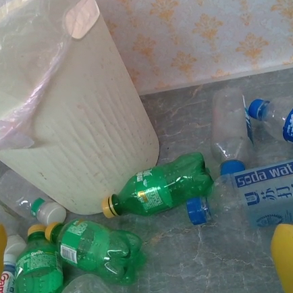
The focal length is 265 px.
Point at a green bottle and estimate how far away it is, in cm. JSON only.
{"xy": [156, 184], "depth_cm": 34.7}
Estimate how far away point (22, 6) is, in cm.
23.6
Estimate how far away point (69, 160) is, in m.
0.339
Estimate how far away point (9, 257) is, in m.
0.400
